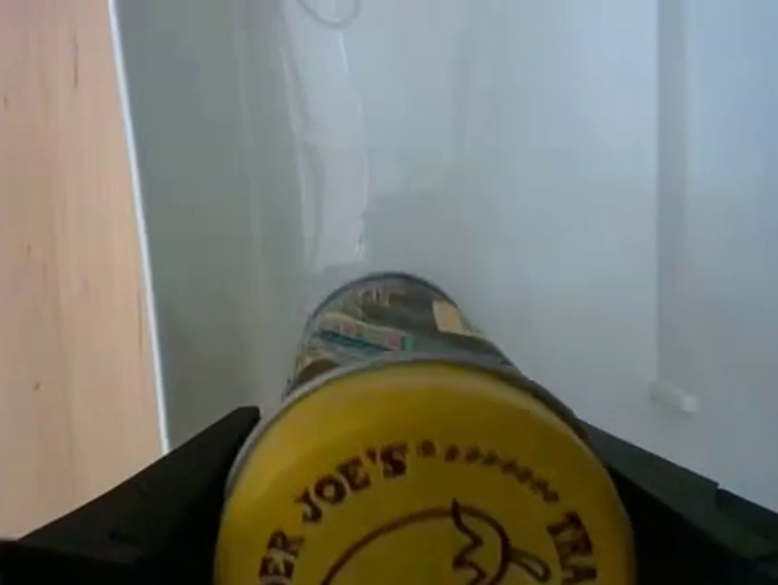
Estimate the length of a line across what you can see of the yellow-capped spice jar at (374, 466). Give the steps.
Physical size ≈ 4.3 cm
Opposite edges: (234, 466), (603, 466)
Size in pixels = 603 - 234 = 369 px
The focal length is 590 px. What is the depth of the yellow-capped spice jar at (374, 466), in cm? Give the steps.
Depth = focal length × physical size / size in pixels = 590 × 4.3 / 369 = 6.9 cm
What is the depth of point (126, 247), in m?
0.195
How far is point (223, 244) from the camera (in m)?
0.193
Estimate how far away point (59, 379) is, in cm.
20.4
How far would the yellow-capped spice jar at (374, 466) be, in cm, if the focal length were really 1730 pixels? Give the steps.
Depth = focal length × physical size / size in pixels = 1730 × 4.3 / 369 = 20.2 cm
